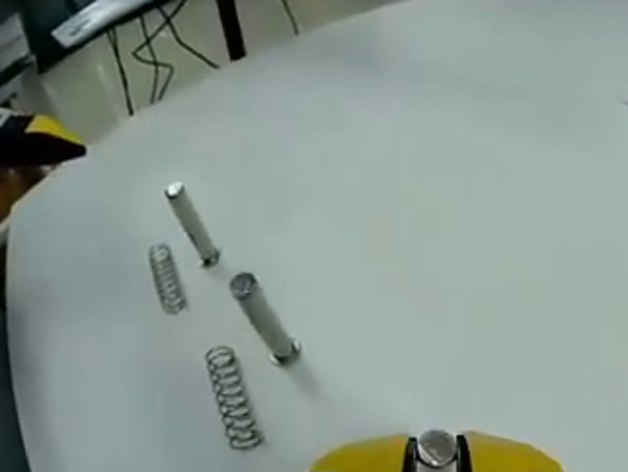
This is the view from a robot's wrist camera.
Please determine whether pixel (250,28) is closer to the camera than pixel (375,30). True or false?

false

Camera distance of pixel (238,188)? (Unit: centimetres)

31.9 centimetres

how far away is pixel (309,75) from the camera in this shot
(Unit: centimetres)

46.0 centimetres

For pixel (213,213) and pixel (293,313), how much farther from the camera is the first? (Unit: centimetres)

8.2 centimetres

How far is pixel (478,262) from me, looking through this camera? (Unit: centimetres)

21.5 centimetres

